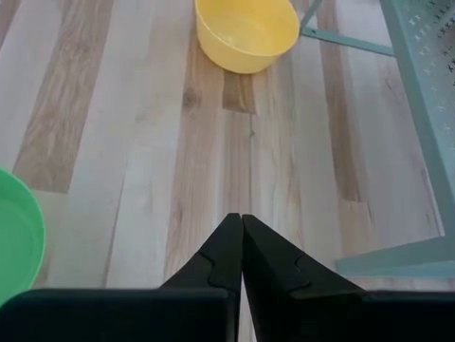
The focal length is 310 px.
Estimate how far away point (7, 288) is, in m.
0.22
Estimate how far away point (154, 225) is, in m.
0.27
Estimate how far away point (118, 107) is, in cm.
30.2
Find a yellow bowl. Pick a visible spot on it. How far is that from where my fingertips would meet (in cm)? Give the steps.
Where the fingertips would meet: at (241, 226), depth ≈ 10.9 cm
Yellow bowl: at (246, 28), depth ≈ 38.1 cm
Ahead = object depth − fingertip depth = 38.1 − 10.9 = 27.2 cm
Right of the fingertips ≈ 3.3 cm
Down from the fingertips ≈ -20.0 cm
Distance = √(ahead² + right² + down²) = √(27.2² + 3.3² + (-20.0)²) = 33.9 cm
